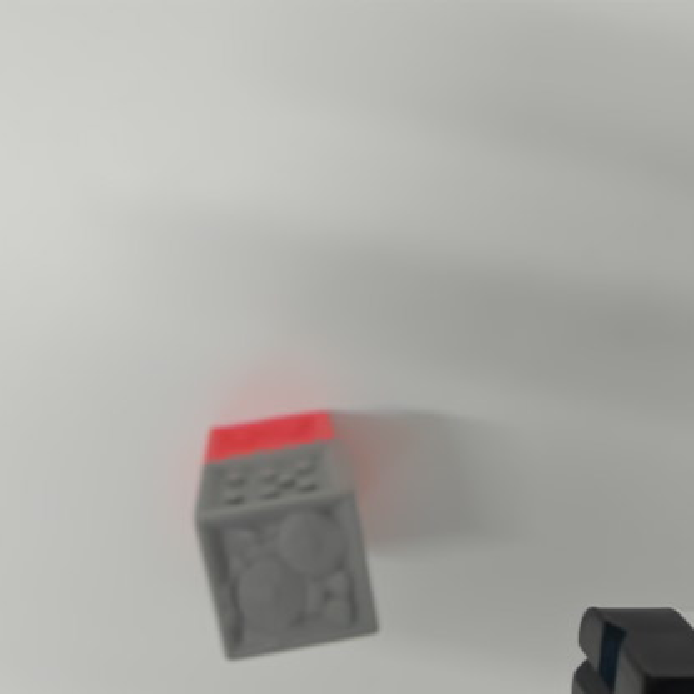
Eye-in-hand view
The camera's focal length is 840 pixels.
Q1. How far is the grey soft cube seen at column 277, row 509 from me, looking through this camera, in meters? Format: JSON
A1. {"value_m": 0.273}

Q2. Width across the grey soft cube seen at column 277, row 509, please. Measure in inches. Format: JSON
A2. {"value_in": 2.1}

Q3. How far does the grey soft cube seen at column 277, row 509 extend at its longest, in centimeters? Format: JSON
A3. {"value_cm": 7.4}

